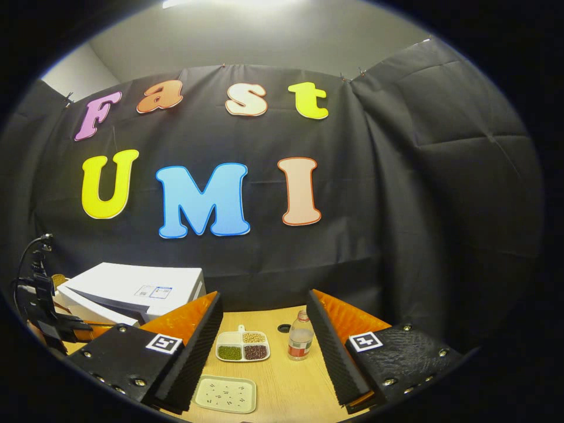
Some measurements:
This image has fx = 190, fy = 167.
Report the point-to-point distance between point (282, 102) and point (155, 115). (Unit: centimetres) Answer in a sentence.
The distance from point (282, 102) to point (155, 115) is 58 cm.
Estimate the camera's range to point (155, 115). (Unit: centimetres) Answer in a sentence.
In camera coordinates, point (155, 115) has a depth of 56 cm.
Which of these is closer to the viewer: point (390, 311) or point (154, 336)? Answer in a sentence.
Weighing point (390, 311) against point (154, 336) for camera distance, the nearer is point (154, 336).
Camera-to-point (141, 150) range? (Unit: centimetres) Answer in a sentence.
The distance between the lens and point (141, 150) is 55 cm.
